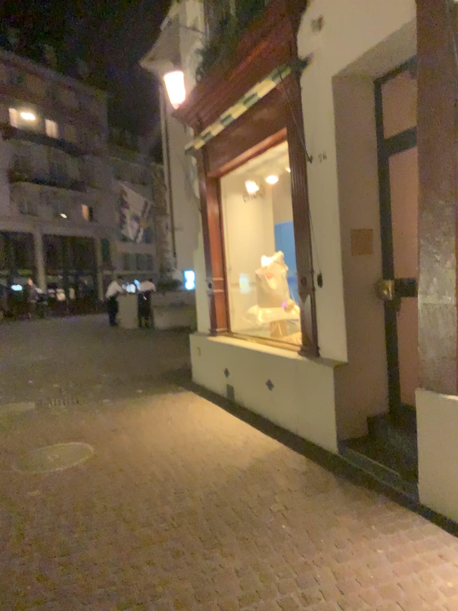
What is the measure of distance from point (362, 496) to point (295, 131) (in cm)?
295

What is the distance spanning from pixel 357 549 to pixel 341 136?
9.40ft

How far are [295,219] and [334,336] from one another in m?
1.12

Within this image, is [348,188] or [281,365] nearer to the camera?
[348,188]

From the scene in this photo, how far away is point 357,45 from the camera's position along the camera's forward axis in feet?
11.6

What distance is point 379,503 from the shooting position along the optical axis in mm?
3152

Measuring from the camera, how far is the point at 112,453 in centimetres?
453

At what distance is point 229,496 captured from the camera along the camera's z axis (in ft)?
11.3

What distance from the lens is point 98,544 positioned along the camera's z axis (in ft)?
9.86

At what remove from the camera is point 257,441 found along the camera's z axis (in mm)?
4520

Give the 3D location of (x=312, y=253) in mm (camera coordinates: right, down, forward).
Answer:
(727, -394, 4395)

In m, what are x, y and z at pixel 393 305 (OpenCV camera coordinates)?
(1.31, 0.05, 4.05)

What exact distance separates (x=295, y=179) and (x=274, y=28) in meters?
1.28

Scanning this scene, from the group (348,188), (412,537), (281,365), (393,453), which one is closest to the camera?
(412,537)

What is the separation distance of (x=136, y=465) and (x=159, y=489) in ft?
1.89

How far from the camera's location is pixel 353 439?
3.98 metres

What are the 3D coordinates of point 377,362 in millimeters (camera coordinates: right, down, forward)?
(1211, 520, 4152)

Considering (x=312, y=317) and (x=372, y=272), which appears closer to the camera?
(x=372, y=272)

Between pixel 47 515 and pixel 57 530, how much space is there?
0.25 metres

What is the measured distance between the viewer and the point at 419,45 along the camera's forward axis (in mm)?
2973

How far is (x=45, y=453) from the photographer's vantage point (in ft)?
15.4

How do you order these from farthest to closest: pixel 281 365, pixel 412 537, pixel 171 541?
pixel 281 365 → pixel 171 541 → pixel 412 537

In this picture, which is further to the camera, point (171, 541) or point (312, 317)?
point (312, 317)
